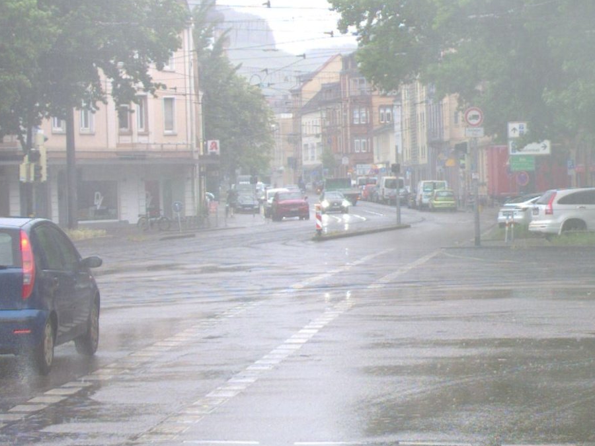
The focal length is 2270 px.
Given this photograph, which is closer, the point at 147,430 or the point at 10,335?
the point at 147,430

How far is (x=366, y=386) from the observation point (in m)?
19.8

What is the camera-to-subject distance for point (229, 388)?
19.4 meters

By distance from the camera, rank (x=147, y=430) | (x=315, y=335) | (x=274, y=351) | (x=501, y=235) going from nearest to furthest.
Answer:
(x=147, y=430)
(x=274, y=351)
(x=315, y=335)
(x=501, y=235)

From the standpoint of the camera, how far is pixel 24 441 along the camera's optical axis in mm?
20409

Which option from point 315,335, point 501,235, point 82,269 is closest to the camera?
point 82,269

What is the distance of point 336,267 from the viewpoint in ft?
256

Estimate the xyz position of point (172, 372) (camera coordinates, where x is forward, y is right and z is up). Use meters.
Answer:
(21.43, -1.18, -1.41)

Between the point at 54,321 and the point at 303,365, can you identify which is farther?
the point at 303,365

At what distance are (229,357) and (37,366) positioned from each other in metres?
3.43

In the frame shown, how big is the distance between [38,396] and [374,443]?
5.98 meters

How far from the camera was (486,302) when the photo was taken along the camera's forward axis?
1272 inches

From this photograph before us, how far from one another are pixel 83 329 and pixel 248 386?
105 inches

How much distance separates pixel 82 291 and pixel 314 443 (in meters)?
6.24

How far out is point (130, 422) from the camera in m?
16.4

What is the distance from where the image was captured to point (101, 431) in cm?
1605

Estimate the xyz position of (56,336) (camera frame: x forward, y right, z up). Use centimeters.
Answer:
(2066, -219, -102)

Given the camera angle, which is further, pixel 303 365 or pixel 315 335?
pixel 315 335

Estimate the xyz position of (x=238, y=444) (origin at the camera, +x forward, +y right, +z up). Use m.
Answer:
(15.23, -0.39, -1.48)

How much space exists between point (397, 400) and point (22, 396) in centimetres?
378

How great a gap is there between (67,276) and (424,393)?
12.4 feet

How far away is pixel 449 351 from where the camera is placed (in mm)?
24014

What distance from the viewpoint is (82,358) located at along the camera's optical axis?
22331 millimetres
